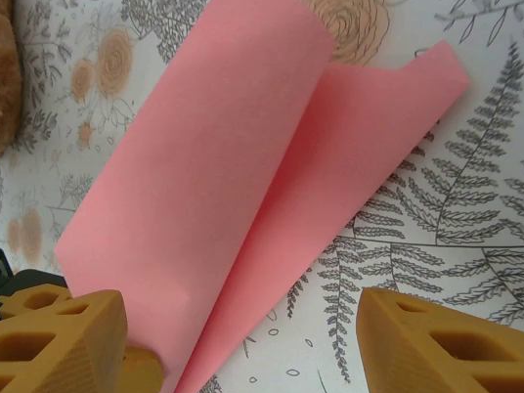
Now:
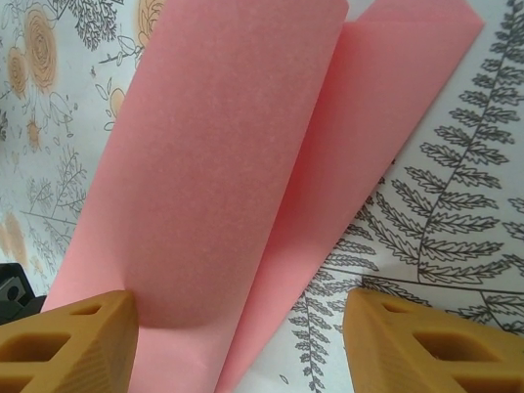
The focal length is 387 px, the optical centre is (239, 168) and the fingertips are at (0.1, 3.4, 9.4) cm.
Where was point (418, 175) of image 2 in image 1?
[442, 164]
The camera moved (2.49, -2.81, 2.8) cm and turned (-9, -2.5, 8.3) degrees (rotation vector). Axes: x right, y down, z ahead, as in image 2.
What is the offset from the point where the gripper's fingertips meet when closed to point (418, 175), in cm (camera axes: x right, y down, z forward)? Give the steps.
Same point in image 1: (442, 164)
Lens distortion: small
Corrected for the turn = (442, 164) rotated by (9, 2.5, -8.3) degrees = (461, 70)
Disparity in y = 70 - 175 = -105 px
Pixels from centre = 70 - 168 = -98 px
Depth = (focal length × move down - pixels from centre × move ahead) / disparity = (387 × (-2.81) - (-98) × 2.8) / (-105) = (-1087.47 - (-274.4)) / (-105) = -813.07 / (-105) = 7.7 cm
Right of the camera = (x - centre x) × depth / focal length = (418 - 239) × 7.7 / 387 = 3.6 cm
Down from the camera = (y - centre y) × depth / focal length = (175 - 168) × 7.7 / 387 = 0.1 cm
Offset = (right, down, depth) - fingertips = (3.6, 0.1, 7.7) - (0.1, 3.4, 9.4) = (3.5, -3.3, -1.7) cm
Between the fingers? no
